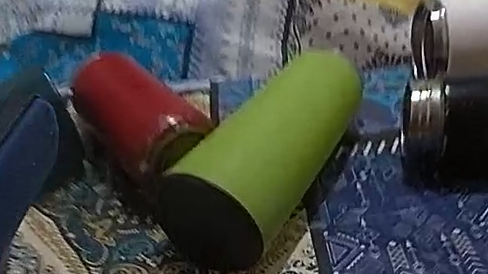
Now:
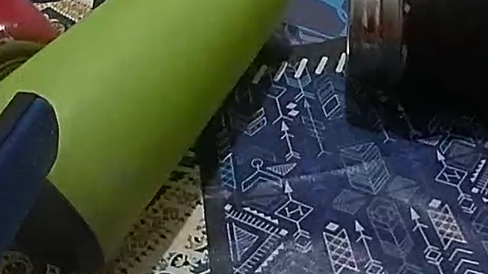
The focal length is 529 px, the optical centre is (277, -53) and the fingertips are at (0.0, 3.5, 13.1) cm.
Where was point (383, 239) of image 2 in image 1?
[424, 251]
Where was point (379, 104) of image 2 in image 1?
[421, 172]
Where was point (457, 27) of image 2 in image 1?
[478, 120]
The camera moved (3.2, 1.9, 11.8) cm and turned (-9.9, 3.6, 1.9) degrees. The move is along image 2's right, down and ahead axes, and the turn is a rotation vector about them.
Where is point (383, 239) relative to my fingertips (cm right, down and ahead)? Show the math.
Match in image 1: (424, 251)
Lens distortion: too large to triangulate
Depth ≈ 15.8 cm
Right of the camera ≈ 3.6 cm
Down from the camera ≈ 10.0 cm
From the fingertips = (right, down, depth) − fingertips = (3.6, 10.0, 15.8) − (0.0, 3.5, 13.1) = (3.6, 6.5, 2.7) cm
Between the fingers? no
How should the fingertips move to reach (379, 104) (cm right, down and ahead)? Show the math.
Match in image 1: (421, 172)
Lens distortion: too large to triangulate
Depth ≈ 22.1 cm
Right of the camera ≈ 4.5 cm
Down from the camera ≈ 6.9 cm
From the fingertips = (right, down, depth) − fingertips = (4.5, 6.9, 22.1) − (0.0, 3.5, 13.1) = (4.5, 3.4, 9.0) cm
Between the fingers? no
